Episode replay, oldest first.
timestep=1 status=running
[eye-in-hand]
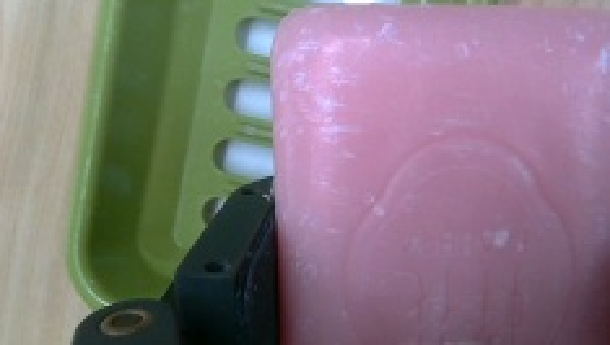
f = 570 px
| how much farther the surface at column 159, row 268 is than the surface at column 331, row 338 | 9 centimeters |
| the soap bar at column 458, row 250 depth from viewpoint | 7 centimeters |
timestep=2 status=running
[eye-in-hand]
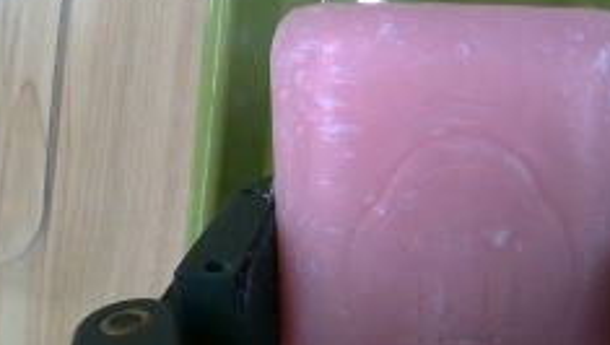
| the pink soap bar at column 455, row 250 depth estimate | 7 centimeters |
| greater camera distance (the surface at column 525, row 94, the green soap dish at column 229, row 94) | The green soap dish at column 229, row 94 |
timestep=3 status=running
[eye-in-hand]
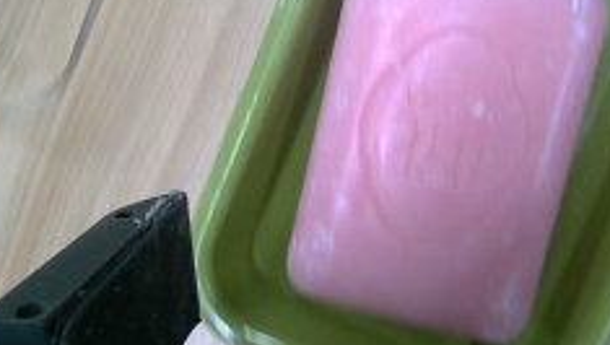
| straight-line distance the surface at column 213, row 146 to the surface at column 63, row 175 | 5 centimeters |
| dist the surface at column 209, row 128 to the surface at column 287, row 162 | 3 centimeters |
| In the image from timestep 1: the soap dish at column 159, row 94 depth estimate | 16 centimeters |
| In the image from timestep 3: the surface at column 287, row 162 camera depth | 14 centimeters |
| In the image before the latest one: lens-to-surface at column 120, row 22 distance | 17 centimeters |
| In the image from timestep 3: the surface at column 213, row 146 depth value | 16 centimeters |
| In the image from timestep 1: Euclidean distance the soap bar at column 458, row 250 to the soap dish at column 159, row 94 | 12 centimeters |
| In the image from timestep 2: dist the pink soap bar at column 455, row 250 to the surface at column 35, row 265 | 15 centimeters |
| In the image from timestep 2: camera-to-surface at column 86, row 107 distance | 17 centimeters |
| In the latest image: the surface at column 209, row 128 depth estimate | 16 centimeters |
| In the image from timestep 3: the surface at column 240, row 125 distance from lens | 12 centimeters |
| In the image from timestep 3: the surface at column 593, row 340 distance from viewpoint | 11 centimeters |
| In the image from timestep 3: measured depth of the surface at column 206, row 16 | 16 centimeters |
